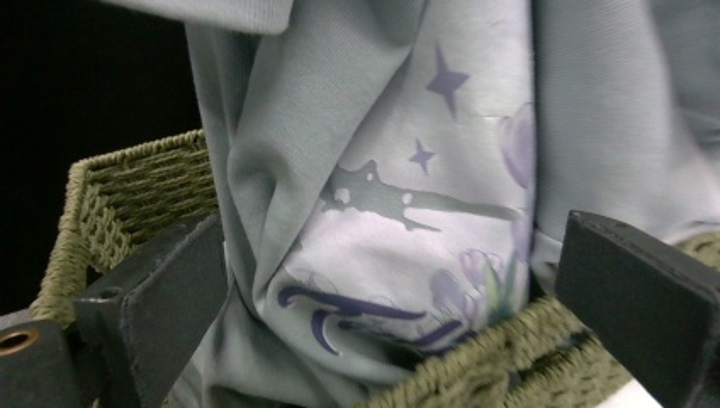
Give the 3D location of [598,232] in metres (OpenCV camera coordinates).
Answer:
(0.053, 0.006, 0.081)

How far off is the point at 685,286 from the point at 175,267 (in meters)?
0.092

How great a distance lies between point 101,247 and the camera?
0.225 metres

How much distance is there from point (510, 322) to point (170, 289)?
99mm

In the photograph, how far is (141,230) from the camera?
300 mm

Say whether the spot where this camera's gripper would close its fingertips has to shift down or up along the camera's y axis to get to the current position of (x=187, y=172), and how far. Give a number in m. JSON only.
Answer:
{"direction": "up", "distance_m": 0.031}

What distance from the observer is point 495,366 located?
11.8 cm

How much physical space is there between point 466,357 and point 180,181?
10.42 inches

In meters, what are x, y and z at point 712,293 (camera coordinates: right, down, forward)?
(0.057, 0.015, 0.060)

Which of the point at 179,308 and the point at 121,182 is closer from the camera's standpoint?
the point at 179,308

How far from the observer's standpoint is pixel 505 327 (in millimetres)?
117

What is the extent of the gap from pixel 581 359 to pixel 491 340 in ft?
0.233

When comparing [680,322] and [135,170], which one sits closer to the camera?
[680,322]

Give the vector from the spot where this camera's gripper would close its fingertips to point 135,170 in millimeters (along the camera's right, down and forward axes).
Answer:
(-179, -31, 166)

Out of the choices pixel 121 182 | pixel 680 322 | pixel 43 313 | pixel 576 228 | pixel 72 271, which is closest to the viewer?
pixel 680 322

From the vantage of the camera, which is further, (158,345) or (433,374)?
(433,374)

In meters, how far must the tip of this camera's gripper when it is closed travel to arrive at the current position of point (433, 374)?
0.044

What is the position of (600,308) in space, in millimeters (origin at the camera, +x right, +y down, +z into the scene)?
(53, 23, 81)

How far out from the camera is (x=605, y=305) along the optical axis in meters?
0.079

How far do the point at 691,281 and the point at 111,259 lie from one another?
0.274m

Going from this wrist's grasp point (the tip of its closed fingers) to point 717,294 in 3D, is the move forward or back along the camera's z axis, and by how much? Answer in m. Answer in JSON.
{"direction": "back", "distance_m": 0.053}

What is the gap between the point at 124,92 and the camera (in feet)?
1.399

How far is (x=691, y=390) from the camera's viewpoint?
62 mm

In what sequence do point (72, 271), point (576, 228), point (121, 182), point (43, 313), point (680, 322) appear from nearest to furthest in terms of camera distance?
point (680, 322) < point (576, 228) < point (43, 313) < point (72, 271) < point (121, 182)

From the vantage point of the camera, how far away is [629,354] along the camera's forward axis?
0.241 ft

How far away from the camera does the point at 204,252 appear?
8.4 centimetres
